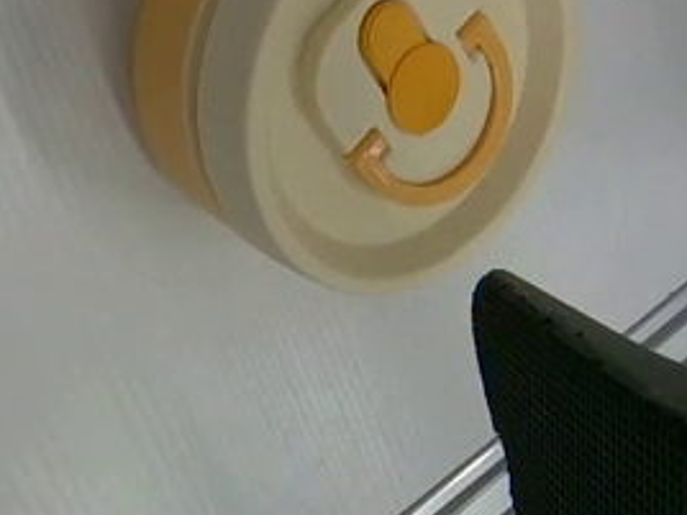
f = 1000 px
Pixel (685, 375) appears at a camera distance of 0.111 metres.
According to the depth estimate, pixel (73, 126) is 0.278 metres from the camera.
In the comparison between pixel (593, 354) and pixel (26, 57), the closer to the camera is pixel (593, 354).
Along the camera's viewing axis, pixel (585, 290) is 0.458 metres out.
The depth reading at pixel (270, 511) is 0.386 metres.
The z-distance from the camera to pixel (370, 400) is 0.398 metres.
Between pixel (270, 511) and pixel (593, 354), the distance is 0.289 metres.
